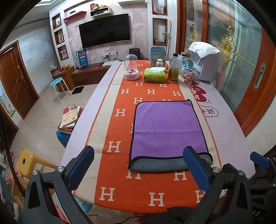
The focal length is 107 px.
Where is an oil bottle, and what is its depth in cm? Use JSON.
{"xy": [174, 69], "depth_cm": 59.6}
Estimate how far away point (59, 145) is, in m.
1.19
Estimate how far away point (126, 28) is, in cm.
159.1
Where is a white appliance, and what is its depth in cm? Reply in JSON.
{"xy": [206, 64], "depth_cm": 58.1}
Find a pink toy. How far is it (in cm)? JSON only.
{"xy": [190, 76], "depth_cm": 63.9}
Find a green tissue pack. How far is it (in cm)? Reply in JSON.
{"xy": [154, 74], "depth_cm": 63.6}
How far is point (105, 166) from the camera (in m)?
0.33
